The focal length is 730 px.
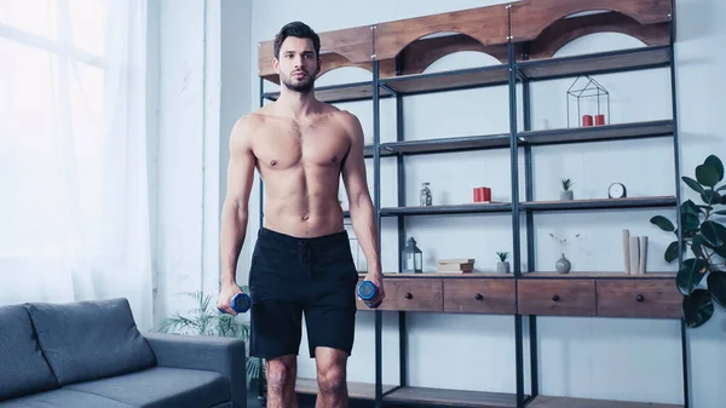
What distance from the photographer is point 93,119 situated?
13.9 ft

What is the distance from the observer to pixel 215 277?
185 inches

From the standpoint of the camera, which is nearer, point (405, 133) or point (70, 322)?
point (70, 322)

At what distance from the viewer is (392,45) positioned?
4.21m

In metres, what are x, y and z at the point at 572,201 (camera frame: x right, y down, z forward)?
(1.10, -0.01, 3.83)

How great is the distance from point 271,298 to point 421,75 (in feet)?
6.91

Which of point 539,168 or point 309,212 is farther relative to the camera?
point 539,168

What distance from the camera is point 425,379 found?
14.6ft

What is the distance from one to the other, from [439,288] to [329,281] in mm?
1636

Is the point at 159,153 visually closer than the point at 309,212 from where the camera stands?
No

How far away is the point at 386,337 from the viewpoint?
4555 millimetres

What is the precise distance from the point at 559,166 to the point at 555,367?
1.13 metres

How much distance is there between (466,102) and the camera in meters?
4.43

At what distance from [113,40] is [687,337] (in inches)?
144

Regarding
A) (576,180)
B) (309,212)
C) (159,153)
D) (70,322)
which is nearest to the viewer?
(309,212)

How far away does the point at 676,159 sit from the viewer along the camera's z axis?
3.57 meters

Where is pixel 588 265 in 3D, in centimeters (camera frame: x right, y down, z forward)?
(125, 34, 406)

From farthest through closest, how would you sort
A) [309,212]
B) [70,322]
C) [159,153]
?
1. [159,153]
2. [70,322]
3. [309,212]

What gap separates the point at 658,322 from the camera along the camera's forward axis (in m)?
3.90

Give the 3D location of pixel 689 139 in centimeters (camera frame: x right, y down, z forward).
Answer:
(173, -34, 388)

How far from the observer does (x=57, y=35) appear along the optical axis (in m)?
4.00

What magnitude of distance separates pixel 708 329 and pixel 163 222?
3.32 meters

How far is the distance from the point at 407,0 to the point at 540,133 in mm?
1355
